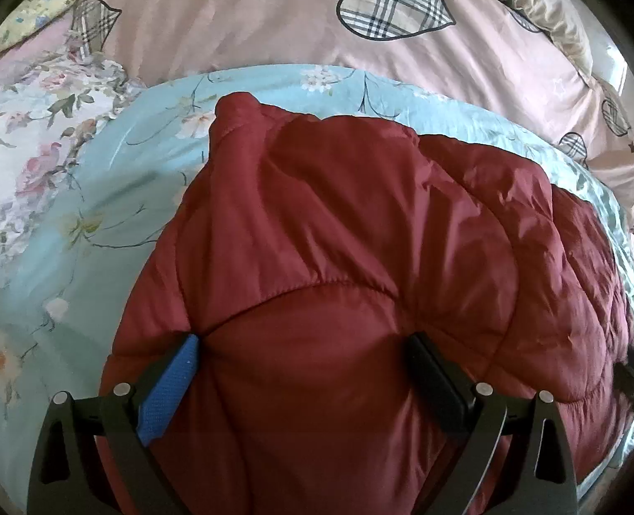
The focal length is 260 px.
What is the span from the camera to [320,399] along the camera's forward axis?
8.1cm

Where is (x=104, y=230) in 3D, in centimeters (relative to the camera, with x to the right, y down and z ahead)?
(-21.8, -2.9, 19.5)

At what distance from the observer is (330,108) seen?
307 millimetres

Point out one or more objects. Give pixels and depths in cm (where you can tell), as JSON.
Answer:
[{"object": "dark red quilted puffer jacket", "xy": [356, 261], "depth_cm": 10.4}, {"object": "light blue floral bedspread", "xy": [66, 248]}, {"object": "beige cloth", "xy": [564, 28]}]

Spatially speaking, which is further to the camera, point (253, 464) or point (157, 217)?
point (157, 217)

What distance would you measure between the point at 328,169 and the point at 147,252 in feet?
0.574

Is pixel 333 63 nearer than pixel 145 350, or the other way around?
pixel 145 350

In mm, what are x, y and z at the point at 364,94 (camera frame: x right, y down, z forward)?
(73, -240, 319)

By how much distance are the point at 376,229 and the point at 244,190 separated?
60 millimetres

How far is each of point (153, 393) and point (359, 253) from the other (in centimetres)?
9.4

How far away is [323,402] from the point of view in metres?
0.080

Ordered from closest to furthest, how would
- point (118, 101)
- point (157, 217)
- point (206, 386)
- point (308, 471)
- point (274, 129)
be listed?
point (308, 471)
point (206, 386)
point (274, 129)
point (157, 217)
point (118, 101)

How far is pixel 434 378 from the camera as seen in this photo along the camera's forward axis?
7.8 centimetres

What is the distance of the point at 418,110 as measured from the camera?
322 millimetres

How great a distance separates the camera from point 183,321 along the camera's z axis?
0.092 m

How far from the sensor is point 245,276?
95 millimetres

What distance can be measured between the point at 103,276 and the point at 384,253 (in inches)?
9.02

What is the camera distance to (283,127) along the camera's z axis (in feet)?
0.466
